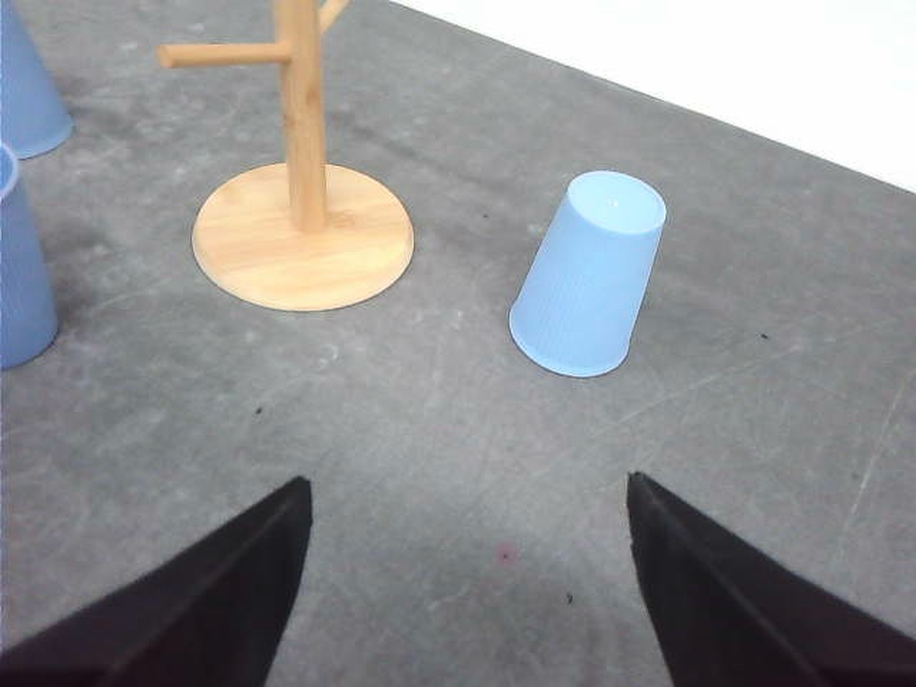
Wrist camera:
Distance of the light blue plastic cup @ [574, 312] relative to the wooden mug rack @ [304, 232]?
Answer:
around 19.5 cm
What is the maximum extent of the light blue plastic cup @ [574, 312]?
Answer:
around 12.5 cm
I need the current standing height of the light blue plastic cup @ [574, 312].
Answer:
around 10.8 cm
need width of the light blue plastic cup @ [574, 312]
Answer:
around 6.9 cm
